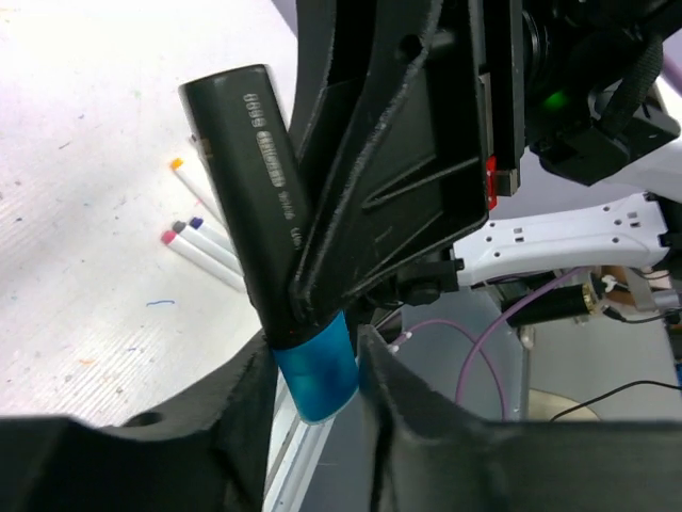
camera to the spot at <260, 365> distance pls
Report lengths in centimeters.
10.4 cm from the camera.
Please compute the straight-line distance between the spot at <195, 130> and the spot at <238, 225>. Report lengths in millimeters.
My estimate is 24 mm.
